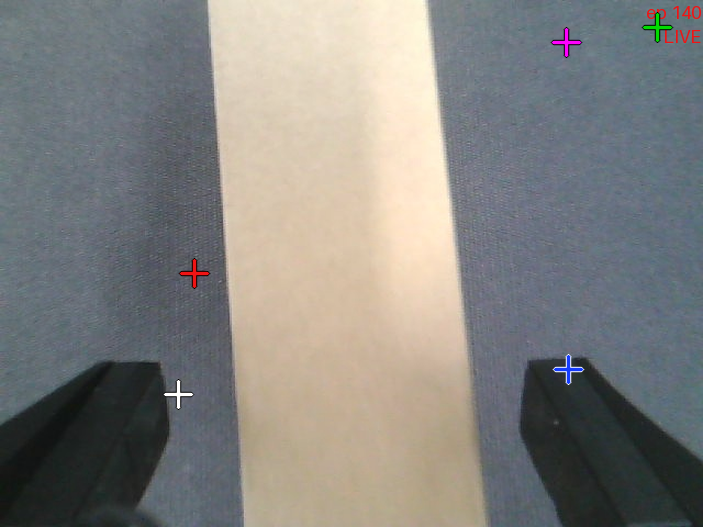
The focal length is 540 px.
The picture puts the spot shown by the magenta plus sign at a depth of 28.0cm.
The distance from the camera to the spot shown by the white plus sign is 26.4cm.
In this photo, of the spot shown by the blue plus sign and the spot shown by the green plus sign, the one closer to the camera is the spot shown by the blue plus sign.
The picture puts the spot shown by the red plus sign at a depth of 26.8cm.
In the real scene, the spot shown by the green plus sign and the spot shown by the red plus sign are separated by 26.5cm, point to point.
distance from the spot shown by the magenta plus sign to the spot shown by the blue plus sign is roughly 22.6cm
